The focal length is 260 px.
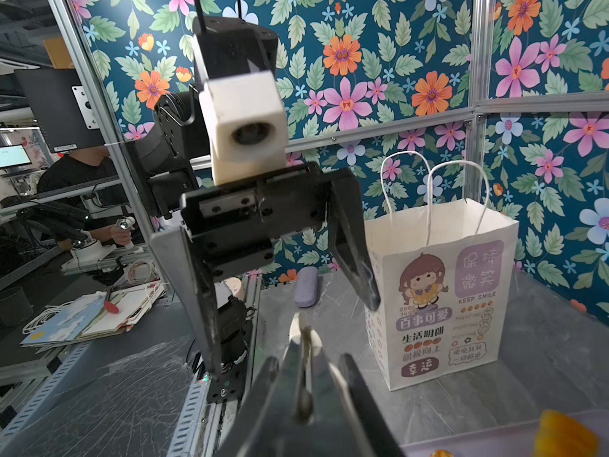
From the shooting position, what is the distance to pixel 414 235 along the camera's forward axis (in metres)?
0.475

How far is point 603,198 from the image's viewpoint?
0.498m

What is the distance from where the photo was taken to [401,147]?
770mm

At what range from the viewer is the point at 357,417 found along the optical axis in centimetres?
6.8

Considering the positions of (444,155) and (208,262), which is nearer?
(208,262)

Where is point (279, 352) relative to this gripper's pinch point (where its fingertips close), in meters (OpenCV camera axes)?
(-0.055, 0.214, 0.493)

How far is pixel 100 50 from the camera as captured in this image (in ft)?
1.988

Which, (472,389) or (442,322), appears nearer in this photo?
(442,322)

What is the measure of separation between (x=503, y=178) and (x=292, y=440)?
0.881m

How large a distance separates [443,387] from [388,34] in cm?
76.0

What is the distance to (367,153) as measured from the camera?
767 mm

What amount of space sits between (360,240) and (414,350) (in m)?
0.358

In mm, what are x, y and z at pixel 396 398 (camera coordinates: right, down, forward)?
(162, 280, 461)

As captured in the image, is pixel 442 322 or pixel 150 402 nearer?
pixel 442 322

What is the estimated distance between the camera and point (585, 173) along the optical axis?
0.520 meters

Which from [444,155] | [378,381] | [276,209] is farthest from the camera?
[444,155]

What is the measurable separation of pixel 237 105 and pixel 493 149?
0.860 meters

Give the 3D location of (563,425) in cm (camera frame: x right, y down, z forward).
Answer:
(32.3, 22.9, 32.7)

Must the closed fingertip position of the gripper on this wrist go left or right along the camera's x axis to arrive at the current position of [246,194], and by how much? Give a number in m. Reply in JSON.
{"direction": "left", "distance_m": 0.040}

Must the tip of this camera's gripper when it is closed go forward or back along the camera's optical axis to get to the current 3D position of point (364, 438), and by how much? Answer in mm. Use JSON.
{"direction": "back", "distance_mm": 34}

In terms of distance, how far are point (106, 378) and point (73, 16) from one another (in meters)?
0.770

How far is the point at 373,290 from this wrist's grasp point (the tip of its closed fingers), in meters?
0.093

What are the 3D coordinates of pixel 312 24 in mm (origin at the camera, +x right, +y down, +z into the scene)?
(20, -479, 634)

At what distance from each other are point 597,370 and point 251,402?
0.668m

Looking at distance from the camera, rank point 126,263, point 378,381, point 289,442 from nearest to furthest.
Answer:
point 289,442
point 378,381
point 126,263

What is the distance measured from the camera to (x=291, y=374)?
76 mm

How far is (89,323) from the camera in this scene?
0.722m
